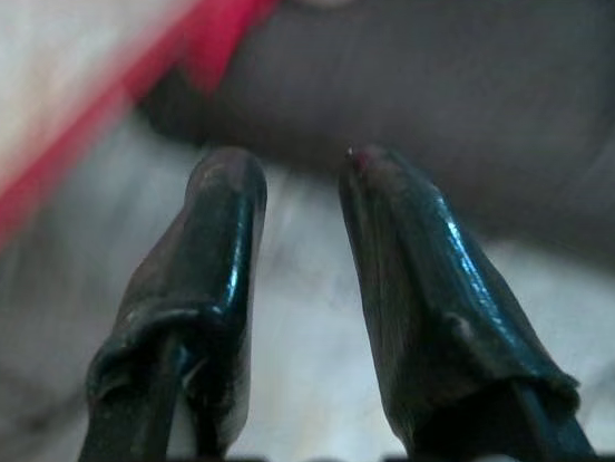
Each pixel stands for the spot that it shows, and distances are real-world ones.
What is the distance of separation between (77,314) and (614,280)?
0.931 m

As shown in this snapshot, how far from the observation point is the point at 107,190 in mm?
844

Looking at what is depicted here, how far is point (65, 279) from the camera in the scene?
84.9cm

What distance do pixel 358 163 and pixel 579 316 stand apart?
0.927m

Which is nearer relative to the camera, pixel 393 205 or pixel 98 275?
pixel 393 205

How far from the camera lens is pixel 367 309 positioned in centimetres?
8.6

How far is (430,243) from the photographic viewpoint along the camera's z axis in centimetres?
6.4

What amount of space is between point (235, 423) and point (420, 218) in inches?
1.79

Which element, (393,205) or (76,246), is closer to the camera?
(393,205)

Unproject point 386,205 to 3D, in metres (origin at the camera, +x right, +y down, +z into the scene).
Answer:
(0.012, -0.004, 0.072)

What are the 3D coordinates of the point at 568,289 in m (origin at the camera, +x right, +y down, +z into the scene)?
(0.487, 0.109, 0.860)

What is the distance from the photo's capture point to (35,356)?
85.0cm

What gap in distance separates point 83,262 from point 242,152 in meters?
0.870

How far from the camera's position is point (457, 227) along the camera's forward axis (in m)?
0.069

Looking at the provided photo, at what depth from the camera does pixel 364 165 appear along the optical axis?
0.086 m

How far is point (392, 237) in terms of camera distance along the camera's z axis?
68 mm

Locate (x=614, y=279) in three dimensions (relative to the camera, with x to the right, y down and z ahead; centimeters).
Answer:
(46.5, 7.3, 70.1)

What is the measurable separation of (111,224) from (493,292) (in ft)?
2.900

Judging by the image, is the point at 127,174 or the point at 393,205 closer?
the point at 393,205

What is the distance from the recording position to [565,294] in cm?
86.1

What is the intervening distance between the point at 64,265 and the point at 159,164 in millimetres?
267
